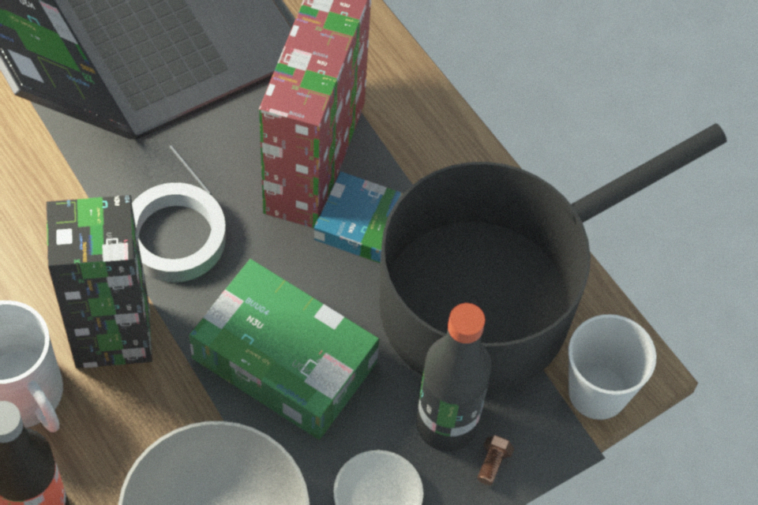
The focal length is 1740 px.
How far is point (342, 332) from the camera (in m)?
1.681
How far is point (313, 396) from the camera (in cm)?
164.8
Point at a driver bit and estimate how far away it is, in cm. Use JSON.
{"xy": [189, 170], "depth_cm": 182.2}
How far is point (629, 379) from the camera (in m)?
1.707
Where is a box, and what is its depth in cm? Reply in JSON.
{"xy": [99, 280], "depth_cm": 155.6}
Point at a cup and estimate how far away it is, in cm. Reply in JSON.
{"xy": [608, 364], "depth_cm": 172.6}
